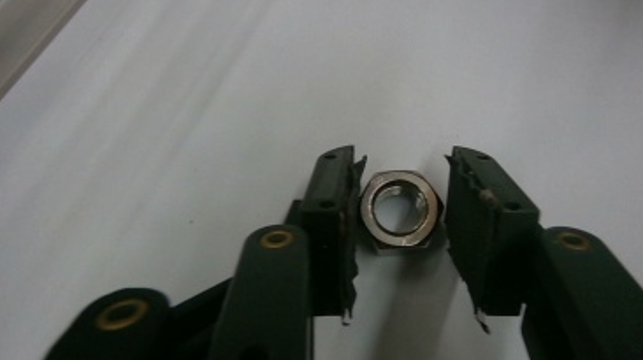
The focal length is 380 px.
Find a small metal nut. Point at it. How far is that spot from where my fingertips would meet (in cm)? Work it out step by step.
Where the fingertips would meet: at (399, 192), depth ≈ 11.4 cm
Small metal nut: at (390, 183), depth ≈ 9.4 cm
Forward = object depth − fingertip depth = 9.4 − 11.4 = -2.0 cm
Right of the fingertips ≈ -0.4 cm
Down from the fingertips ≈ -0.3 cm
Distance = √(forward² + right² + down²) = √((-2.0)² + (-0.4)² + (-0.3)²) = 2.1 cm
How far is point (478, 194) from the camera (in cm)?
7.6
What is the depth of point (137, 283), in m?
0.103
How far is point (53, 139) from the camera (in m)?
0.118
